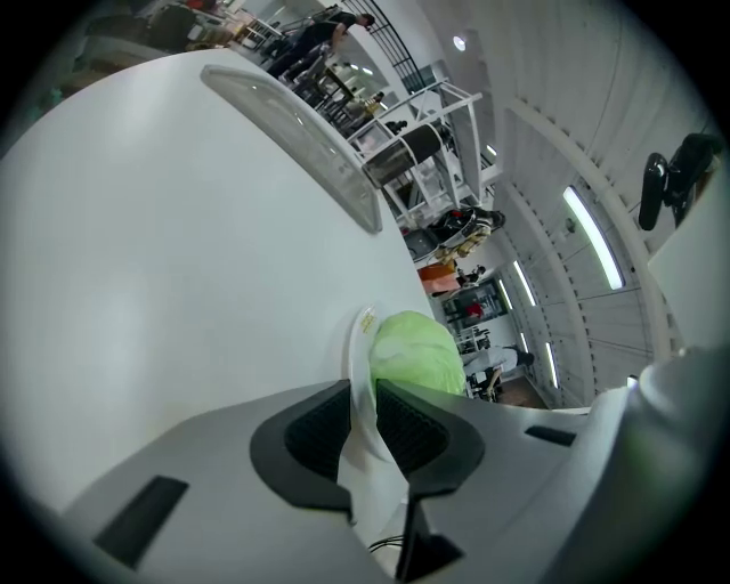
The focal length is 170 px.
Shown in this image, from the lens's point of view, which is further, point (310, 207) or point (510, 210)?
point (510, 210)

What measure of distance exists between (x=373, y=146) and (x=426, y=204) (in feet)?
5.535

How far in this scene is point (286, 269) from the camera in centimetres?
10.7

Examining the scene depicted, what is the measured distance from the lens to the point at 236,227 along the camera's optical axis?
0.281ft

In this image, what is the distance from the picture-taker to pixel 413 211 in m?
2.967

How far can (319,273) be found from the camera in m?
0.134

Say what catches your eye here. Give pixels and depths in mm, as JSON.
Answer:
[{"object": "cabbage", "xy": [416, 355], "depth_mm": 129}]

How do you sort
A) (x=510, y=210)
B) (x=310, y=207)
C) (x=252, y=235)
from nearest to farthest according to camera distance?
(x=252, y=235) < (x=310, y=207) < (x=510, y=210)

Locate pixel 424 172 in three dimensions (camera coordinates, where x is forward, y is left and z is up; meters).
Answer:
(2.010, -0.844, 1.635)

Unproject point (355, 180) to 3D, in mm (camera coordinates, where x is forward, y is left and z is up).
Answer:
(317, 16, 228)

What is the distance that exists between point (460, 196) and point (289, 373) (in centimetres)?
371.1

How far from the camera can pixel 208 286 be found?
6.4 centimetres

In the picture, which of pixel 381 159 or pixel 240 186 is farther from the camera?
pixel 381 159

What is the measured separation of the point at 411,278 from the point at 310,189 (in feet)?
0.908

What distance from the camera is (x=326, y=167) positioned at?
0.733 feet

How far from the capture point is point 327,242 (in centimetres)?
15.9

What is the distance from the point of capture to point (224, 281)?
0.235 ft

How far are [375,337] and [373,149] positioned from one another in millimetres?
2058
